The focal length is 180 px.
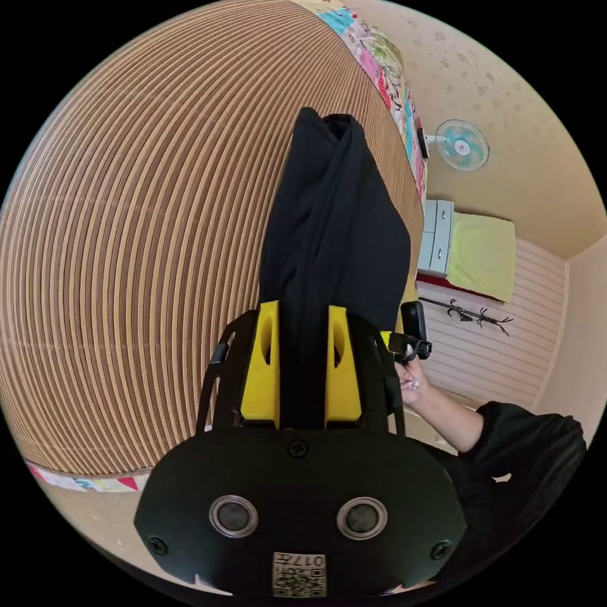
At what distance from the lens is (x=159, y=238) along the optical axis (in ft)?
0.24

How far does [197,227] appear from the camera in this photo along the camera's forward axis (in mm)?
87

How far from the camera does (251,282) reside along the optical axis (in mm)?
140

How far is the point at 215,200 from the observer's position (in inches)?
3.56

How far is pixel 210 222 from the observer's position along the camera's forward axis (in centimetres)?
9.2

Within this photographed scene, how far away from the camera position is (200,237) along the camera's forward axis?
3.57 inches

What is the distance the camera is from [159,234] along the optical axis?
72 millimetres

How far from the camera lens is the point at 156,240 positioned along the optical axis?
0.07 m

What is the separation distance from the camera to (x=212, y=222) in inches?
3.68
